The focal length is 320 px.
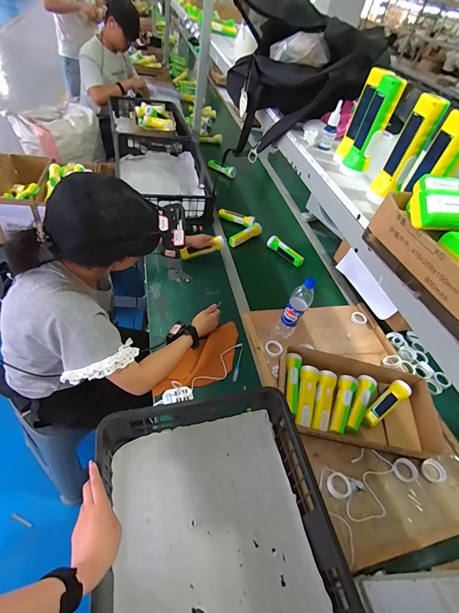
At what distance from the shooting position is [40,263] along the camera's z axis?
671 mm

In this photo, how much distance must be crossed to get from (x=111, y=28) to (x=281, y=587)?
2.60 metres

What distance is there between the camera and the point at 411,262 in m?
0.39

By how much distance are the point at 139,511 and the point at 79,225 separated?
22.59 inches

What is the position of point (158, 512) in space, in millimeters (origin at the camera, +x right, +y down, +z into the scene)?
(-144, 418, 638)

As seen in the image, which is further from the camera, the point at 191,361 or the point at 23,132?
the point at 23,132

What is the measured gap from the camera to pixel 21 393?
33.15 inches

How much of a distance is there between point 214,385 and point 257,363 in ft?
0.47

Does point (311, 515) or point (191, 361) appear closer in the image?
point (311, 515)

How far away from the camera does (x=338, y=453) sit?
0.79 m

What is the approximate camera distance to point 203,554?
0.60 metres

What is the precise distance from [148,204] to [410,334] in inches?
39.08

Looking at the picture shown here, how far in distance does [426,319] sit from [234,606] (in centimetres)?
106.7

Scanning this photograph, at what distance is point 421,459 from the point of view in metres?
0.81

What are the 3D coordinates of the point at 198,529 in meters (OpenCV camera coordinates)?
(-0.062, 0.444, 0.627)

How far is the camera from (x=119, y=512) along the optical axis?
0.63 meters

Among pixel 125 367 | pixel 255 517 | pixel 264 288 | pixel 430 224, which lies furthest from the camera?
pixel 264 288

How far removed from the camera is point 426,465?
818 millimetres

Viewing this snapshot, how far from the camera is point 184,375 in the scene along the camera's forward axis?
0.86 meters

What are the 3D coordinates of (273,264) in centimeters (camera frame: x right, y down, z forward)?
(19.2, -18.2, 137.8)

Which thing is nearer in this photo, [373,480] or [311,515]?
[311,515]

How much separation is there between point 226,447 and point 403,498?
17.21 inches

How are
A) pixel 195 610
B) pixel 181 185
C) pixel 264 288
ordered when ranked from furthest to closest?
pixel 181 185, pixel 264 288, pixel 195 610
